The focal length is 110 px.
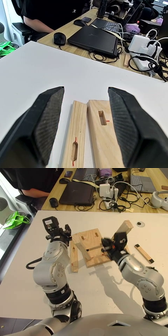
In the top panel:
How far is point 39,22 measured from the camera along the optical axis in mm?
814

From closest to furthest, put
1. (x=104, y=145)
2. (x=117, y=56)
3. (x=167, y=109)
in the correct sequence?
1. (x=104, y=145)
2. (x=167, y=109)
3. (x=117, y=56)

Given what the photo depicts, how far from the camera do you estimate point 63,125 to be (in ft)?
0.775

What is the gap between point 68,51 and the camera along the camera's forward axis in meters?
0.494

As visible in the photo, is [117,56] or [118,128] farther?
[117,56]

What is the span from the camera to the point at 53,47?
49.0cm

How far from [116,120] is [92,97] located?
23.2 cm

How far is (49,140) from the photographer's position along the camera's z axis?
0.069m

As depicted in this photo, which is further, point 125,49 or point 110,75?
point 125,49

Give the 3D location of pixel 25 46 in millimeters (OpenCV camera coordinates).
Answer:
(-234, -148, 434)

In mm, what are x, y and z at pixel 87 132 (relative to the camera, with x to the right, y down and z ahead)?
(7, 108, 234)

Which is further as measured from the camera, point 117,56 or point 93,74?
point 117,56

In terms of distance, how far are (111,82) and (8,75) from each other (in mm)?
324

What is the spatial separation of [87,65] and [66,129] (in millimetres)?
265

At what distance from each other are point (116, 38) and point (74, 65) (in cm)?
43.1

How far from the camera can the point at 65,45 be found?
0.522 m

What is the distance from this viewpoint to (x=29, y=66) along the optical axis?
1.169 feet

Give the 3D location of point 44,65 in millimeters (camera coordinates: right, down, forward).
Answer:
(-135, -62, 373)

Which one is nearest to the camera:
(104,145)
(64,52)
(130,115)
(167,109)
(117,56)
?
(130,115)

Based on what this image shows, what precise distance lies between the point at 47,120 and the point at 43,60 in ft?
1.201

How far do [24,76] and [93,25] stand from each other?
2.440 ft

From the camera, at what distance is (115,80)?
390 mm

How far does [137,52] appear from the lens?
54.5 cm
